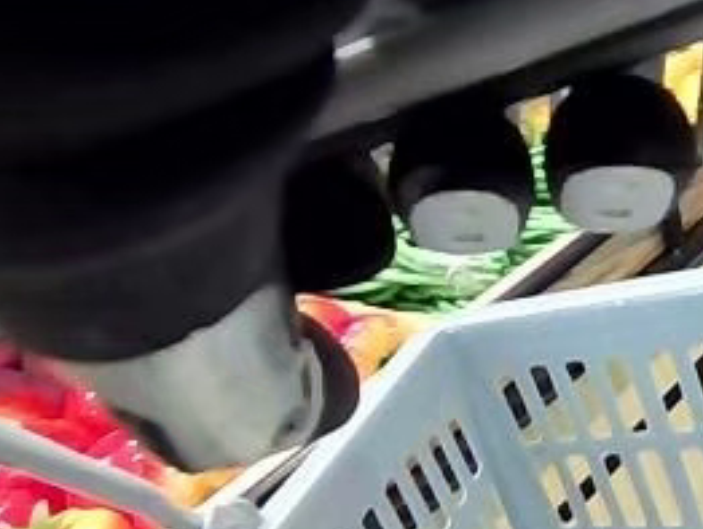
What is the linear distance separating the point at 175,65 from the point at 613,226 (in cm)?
6.3

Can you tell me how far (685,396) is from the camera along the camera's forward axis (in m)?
0.282

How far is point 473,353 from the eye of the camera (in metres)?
0.325

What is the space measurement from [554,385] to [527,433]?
0.087ft

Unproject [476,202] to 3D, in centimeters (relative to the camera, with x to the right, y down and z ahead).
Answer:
(1.4, -0.7, 9.2)

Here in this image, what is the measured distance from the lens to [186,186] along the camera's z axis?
6.4 cm

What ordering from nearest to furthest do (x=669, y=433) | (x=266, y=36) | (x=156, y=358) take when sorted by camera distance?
(x=266, y=36) → (x=156, y=358) → (x=669, y=433)

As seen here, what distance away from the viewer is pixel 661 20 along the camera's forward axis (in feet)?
0.253

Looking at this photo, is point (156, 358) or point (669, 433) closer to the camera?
point (156, 358)

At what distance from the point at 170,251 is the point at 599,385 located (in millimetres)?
261

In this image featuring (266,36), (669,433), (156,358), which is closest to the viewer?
(266,36)

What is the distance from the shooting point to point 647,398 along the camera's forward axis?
291mm

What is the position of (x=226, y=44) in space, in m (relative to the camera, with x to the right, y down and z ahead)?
(-0.008, -0.015, 0.056)

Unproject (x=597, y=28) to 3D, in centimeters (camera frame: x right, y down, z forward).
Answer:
(2.4, -2.3, 7.7)

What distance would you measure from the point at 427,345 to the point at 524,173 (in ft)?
0.757

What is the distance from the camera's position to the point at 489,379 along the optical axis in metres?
0.326

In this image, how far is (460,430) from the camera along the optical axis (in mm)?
328

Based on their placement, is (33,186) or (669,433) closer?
(33,186)

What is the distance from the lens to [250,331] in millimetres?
84

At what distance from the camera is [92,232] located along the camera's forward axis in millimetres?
64

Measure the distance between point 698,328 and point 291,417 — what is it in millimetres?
211

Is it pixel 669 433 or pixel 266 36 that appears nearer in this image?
pixel 266 36

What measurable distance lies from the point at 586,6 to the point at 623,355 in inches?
9.30
